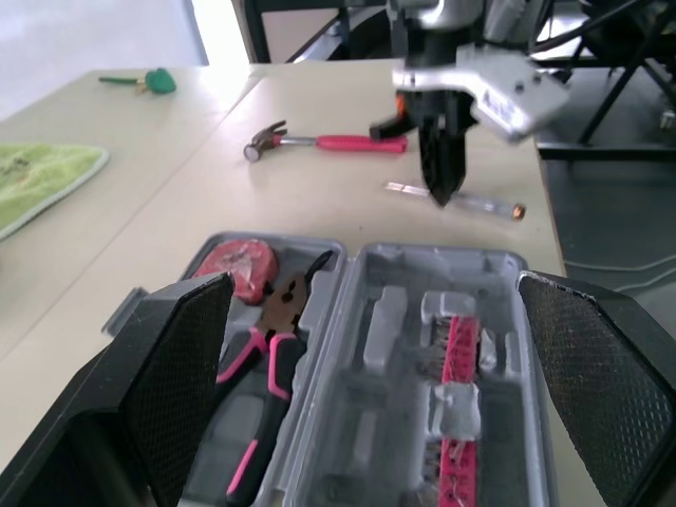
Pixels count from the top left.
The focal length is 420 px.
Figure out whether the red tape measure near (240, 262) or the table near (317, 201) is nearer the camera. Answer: The red tape measure, it seems.
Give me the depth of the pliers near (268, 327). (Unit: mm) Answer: It's 276 mm away.
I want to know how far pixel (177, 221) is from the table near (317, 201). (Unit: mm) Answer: That's roughly 136 mm.
